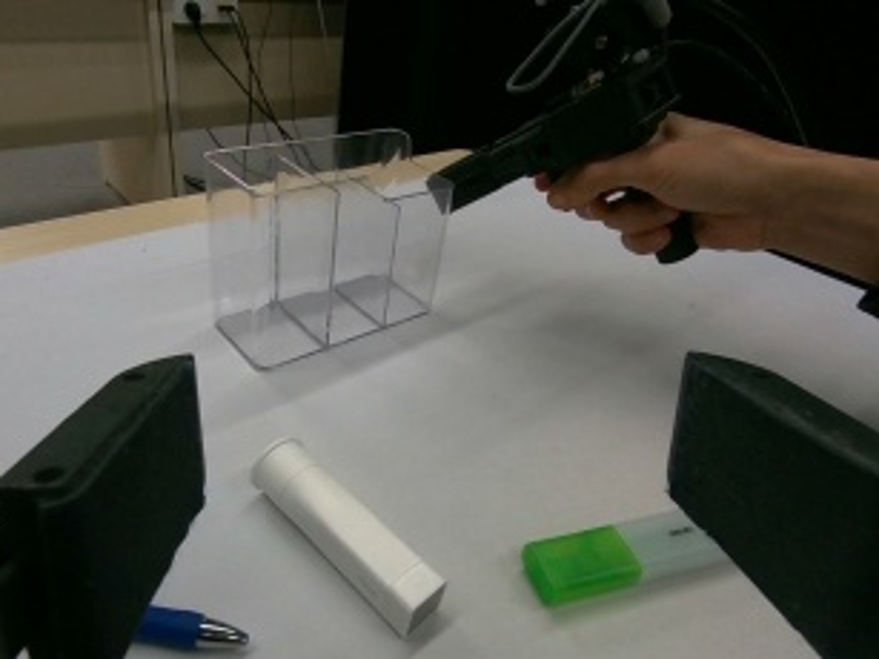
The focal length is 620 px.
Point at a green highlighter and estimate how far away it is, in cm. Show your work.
Pixel: (594, 563)
Endpoints: (618, 525), (631, 587)
Size in the image = √((631 − 618)² + (587 − 525)²) = 63 px
True size ≈ 2.4 cm
Distance from the camera = focal length × true size ÷ size in the image = 620 × 2.4 ÷ 63 = 23.6 cm
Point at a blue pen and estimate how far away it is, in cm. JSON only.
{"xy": [176, 628], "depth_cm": 20.4}
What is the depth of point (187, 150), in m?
2.172
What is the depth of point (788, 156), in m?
0.309
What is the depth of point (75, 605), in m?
0.067
